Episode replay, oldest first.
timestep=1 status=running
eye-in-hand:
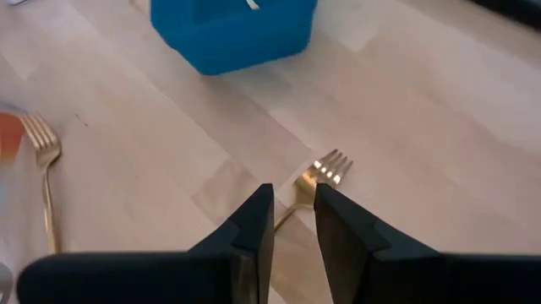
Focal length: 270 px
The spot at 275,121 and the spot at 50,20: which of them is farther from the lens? The spot at 50,20.
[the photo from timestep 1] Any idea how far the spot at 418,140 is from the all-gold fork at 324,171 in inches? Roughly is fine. ~3 inches.
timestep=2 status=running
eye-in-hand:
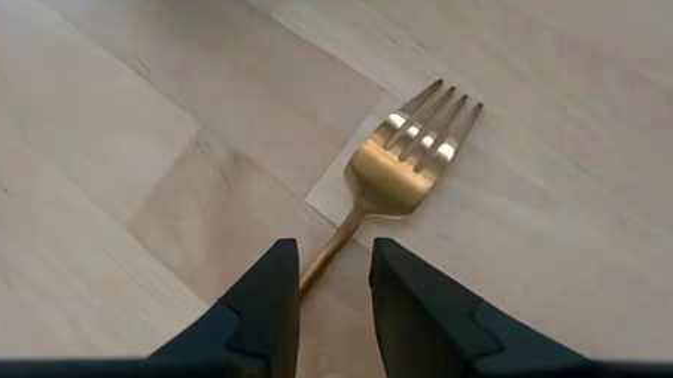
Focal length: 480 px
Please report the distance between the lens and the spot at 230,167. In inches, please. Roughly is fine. ~7 inches.
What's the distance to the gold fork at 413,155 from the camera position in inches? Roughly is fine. ~6 inches.
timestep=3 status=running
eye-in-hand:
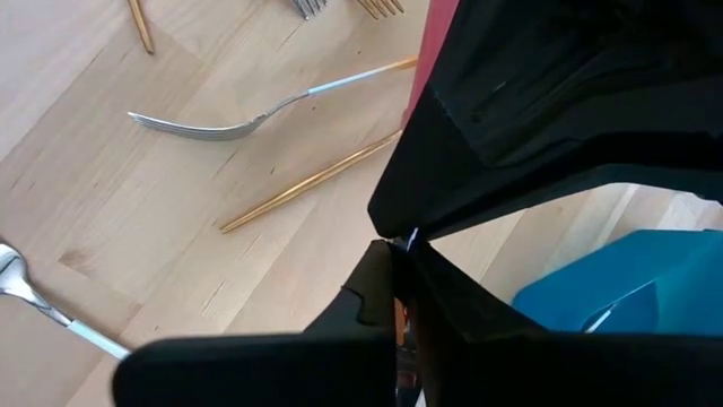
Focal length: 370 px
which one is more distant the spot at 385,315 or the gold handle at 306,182 The gold handle at 306,182.
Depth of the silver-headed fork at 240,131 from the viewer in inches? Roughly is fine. ~8 inches.
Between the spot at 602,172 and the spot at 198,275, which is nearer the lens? The spot at 602,172.
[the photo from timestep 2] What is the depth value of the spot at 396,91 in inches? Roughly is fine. ~7 inches.
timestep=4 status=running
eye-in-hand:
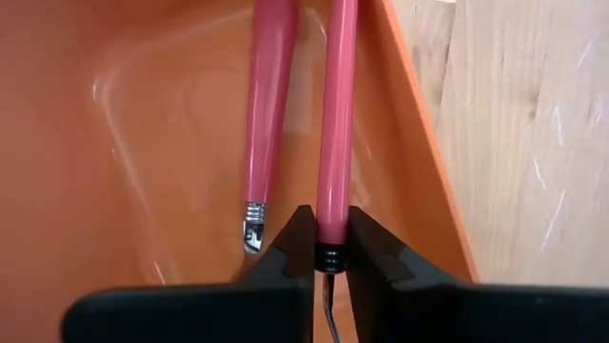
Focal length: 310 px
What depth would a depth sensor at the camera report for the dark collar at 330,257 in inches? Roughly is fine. ~3 inches.
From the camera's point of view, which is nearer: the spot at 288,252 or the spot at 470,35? The spot at 288,252.
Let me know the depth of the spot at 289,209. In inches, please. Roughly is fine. ~6 inches.
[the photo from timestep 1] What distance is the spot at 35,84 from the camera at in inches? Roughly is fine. ~11 inches.
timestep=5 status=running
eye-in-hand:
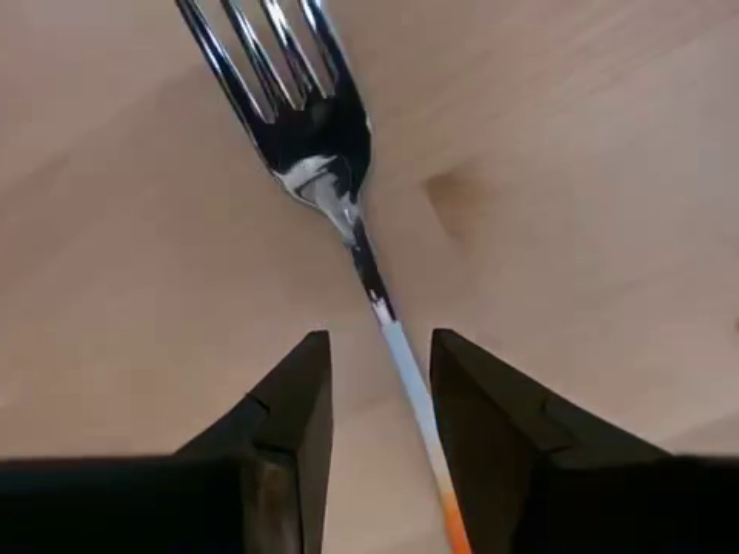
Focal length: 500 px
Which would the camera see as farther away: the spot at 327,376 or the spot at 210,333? The spot at 210,333.
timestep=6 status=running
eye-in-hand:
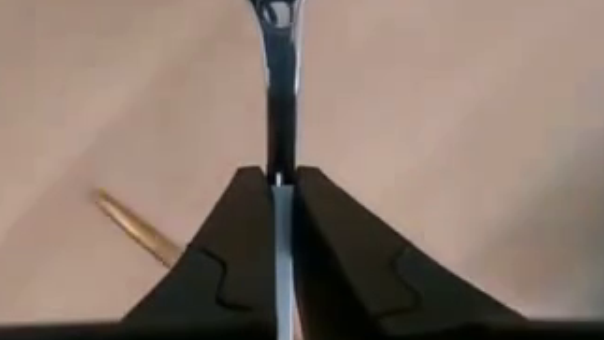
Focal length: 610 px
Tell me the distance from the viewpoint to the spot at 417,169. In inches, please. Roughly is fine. ~9 inches.
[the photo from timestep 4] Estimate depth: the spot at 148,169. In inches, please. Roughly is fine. ~6 inches.
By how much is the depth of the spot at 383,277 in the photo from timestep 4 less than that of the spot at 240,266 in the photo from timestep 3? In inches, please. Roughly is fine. 6 inches.
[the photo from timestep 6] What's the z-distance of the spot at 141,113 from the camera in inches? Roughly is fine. ~7 inches.
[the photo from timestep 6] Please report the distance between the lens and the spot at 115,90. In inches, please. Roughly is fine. ~7 inches.
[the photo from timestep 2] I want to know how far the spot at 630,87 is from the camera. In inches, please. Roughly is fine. ~6 inches.
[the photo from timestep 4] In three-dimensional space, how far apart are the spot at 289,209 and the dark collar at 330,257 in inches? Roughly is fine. ~3 inches.
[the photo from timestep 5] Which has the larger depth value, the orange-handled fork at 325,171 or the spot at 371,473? The spot at 371,473.
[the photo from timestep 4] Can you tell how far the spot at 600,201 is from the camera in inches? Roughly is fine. ~6 inches.
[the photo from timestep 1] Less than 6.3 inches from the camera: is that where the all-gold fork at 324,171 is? No.
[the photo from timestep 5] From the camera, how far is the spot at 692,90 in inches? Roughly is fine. ~4 inches.
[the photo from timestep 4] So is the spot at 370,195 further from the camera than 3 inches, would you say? Yes.
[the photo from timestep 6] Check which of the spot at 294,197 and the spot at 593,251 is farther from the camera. The spot at 593,251.
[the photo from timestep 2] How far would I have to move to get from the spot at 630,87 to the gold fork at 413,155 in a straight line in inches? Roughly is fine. ~3 inches.
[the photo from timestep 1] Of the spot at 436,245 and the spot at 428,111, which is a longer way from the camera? The spot at 428,111.
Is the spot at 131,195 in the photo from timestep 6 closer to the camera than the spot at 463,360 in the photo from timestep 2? No.
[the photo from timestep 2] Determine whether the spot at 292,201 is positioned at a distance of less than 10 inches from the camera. Yes.
